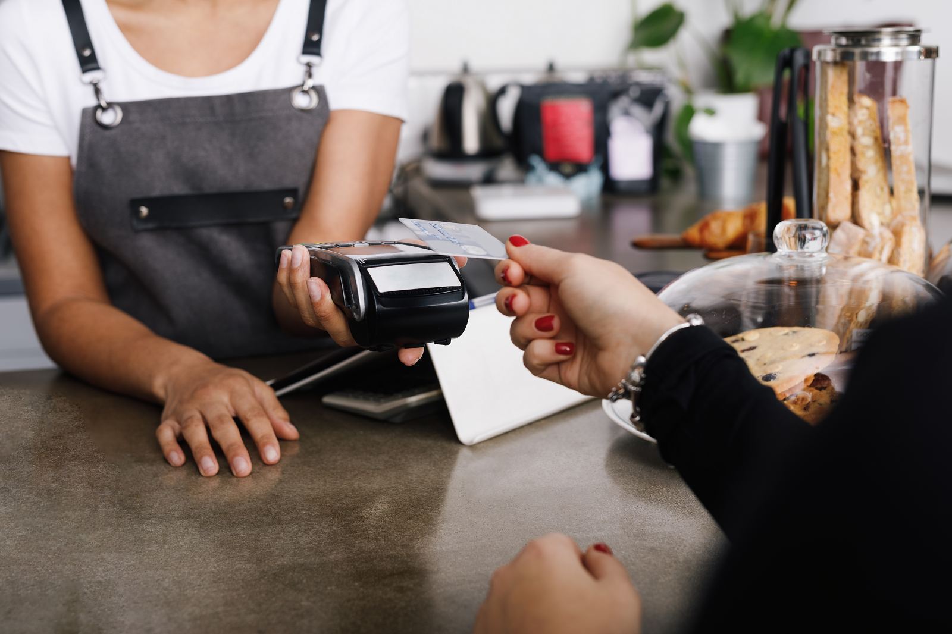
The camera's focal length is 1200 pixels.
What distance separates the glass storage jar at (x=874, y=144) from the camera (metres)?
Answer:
1.236 metres or so.
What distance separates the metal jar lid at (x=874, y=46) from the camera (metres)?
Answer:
1.214 metres or so.
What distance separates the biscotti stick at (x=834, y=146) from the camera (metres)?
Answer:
1.238 metres or so.
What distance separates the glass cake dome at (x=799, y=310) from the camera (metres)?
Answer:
1.029 metres or so.
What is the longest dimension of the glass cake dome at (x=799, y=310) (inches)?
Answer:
About 9.7 inches, I think.
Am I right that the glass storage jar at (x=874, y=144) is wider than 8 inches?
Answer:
nope
